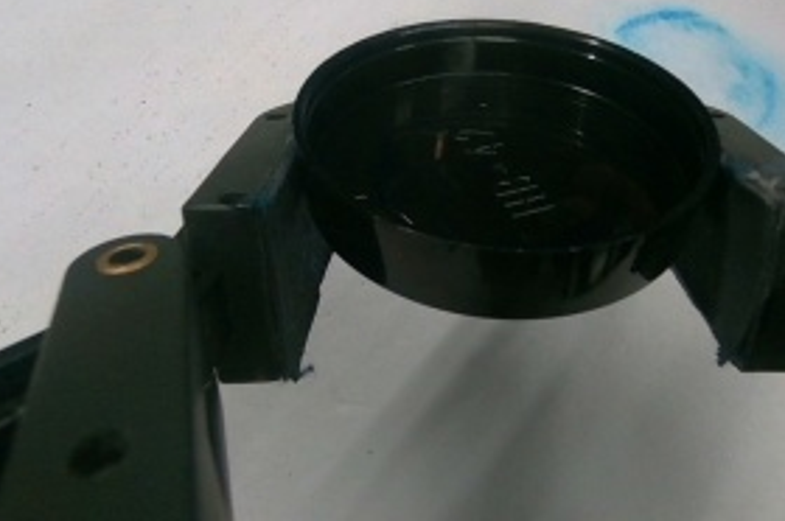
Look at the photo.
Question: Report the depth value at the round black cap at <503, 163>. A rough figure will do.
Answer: 0.10 m

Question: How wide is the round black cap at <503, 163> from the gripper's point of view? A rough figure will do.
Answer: 0.06 m

